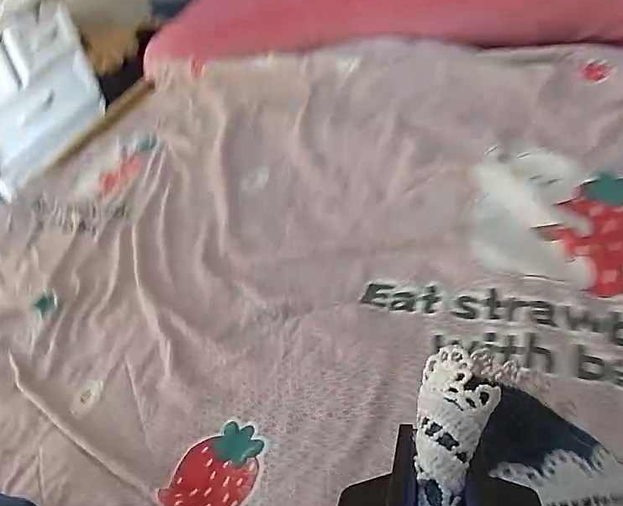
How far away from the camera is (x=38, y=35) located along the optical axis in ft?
4.820

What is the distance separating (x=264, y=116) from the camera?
605 mm

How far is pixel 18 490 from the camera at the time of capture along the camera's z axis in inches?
12.66

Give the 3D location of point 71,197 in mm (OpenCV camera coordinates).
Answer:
(-346, -85, 679)

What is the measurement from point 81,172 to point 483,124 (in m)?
0.599

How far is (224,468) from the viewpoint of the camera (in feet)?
0.925

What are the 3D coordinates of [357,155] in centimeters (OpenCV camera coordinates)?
(4.0, -9.0, 47.0)

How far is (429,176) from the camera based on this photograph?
0.404 metres

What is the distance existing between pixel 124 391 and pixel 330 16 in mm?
569

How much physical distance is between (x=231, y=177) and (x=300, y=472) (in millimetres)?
340

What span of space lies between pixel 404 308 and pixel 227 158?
0.320m

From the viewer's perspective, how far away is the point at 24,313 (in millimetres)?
490

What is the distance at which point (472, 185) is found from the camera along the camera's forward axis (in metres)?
0.376

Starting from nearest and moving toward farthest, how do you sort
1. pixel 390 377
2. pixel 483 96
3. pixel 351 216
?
pixel 390 377, pixel 351 216, pixel 483 96

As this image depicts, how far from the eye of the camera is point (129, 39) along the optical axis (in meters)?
1.764

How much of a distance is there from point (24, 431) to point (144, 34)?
1769 millimetres

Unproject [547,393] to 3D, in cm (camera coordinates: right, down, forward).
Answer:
(11.8, 7.1, 23.3)

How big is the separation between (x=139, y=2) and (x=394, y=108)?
228.7 cm

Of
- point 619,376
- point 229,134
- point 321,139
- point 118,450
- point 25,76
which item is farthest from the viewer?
point 25,76

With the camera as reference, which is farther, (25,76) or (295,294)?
(25,76)

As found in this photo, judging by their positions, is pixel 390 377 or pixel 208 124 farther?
pixel 208 124

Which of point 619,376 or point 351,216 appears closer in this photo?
point 619,376

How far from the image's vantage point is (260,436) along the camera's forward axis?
0.289 metres
